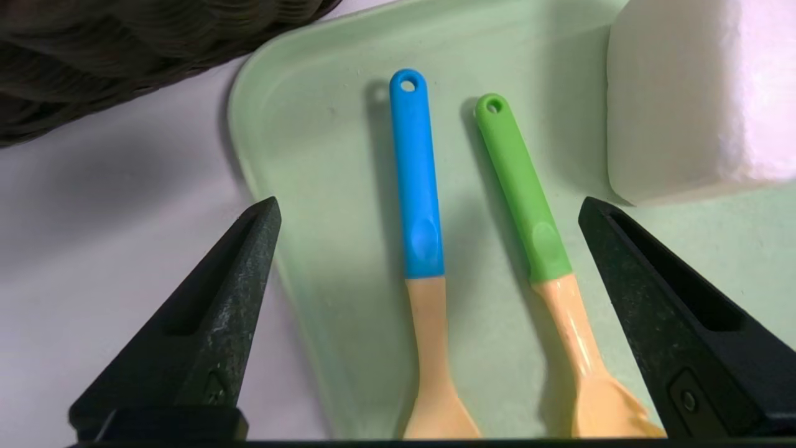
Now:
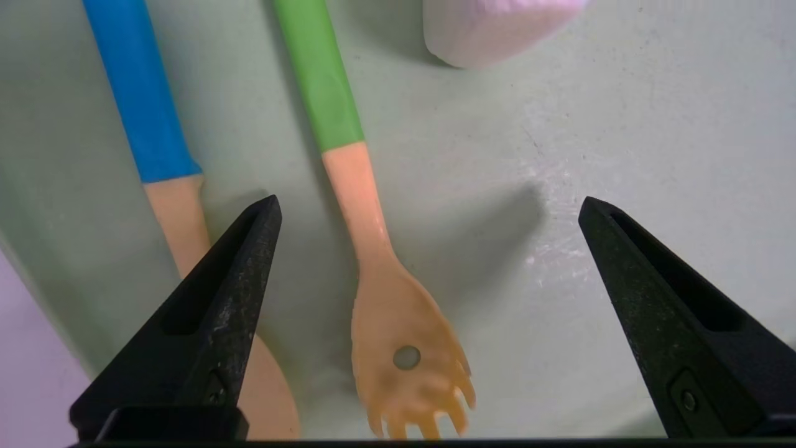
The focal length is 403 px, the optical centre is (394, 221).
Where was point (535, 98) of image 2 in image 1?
[689, 231]
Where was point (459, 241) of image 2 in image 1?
hidden
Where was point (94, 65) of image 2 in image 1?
[370, 187]
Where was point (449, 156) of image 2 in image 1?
hidden
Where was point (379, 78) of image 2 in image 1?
[573, 210]
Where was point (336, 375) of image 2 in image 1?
out of view
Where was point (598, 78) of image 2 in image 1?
[737, 219]
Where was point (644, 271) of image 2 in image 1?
on the gripper
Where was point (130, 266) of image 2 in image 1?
[369, 346]
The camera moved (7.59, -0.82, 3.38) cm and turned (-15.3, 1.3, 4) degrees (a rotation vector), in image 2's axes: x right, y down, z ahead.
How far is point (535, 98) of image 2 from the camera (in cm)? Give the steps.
Match in image 1: (689, 231)
Lens distortion: small
With the camera's turn undone = (689, 231) rotated by (15.3, -1.3, -4) degrees = (682, 101)
Shift in x = 682 - 535 = 147 px
Pixels from centre = 682 - 394 = 288 px
Depth = (focal length * move right - pixels from centre * move ahead) / shift = (403 * 7.59 - 288 * 3.38) / 147 = (3058.77 - 973.44) / 147 = 2085.33 / 147 = 14.2 cm
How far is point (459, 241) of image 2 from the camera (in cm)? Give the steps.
Match in image 1: hidden, so can't triangulate
Depth ~ 14.3 cm
